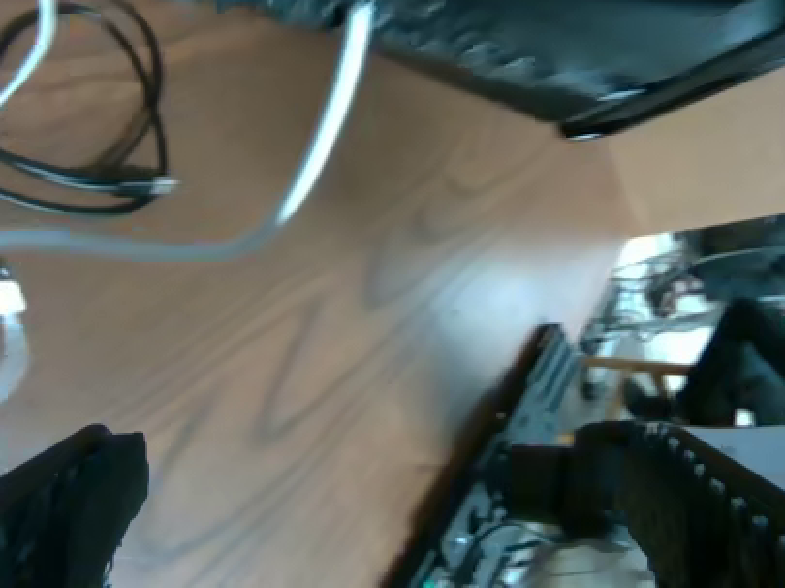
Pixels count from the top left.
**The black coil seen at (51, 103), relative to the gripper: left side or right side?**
left

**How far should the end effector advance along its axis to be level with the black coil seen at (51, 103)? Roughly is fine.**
27 cm

